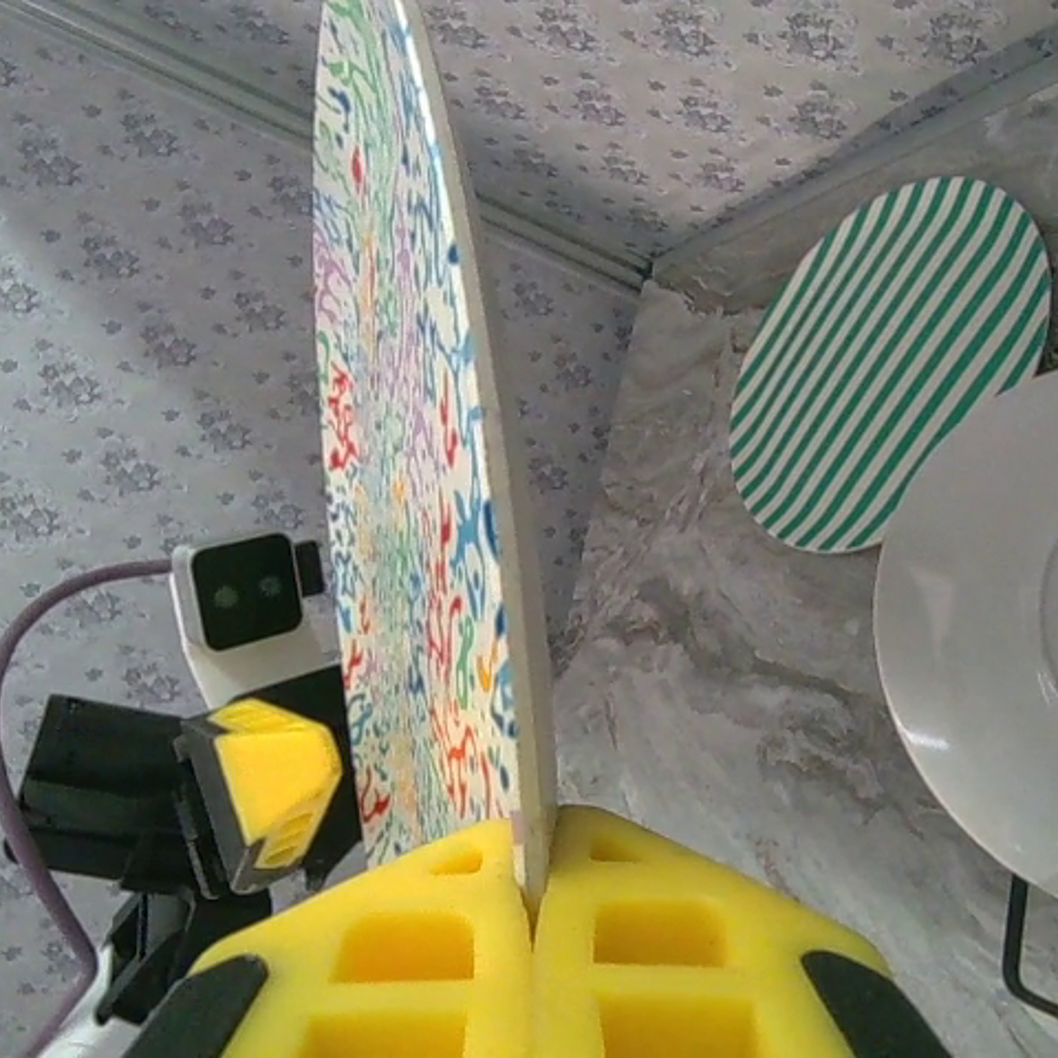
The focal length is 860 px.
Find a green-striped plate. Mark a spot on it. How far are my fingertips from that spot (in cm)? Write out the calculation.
Where the fingertips would meet: pixel (530, 856), depth ≈ 9.3 cm
Green-striped plate: pixel (895, 353), depth ≈ 54.8 cm
Forward = object depth - fingertip depth = 54.8 - 9.3 = 45.5 cm
Right of the fingertips ≈ 23.9 cm
Down from the fingertips ≈ -14.8 cm
Straight-line distance = √(forward² + right² + down²) = √(45.5² + 23.9² + (-14.8)²) = 53.5 cm
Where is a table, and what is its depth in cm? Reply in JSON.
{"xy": [695, 640], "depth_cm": 66.8}
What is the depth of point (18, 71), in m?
0.708
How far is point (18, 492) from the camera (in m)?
0.704
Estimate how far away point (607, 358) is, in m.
0.947
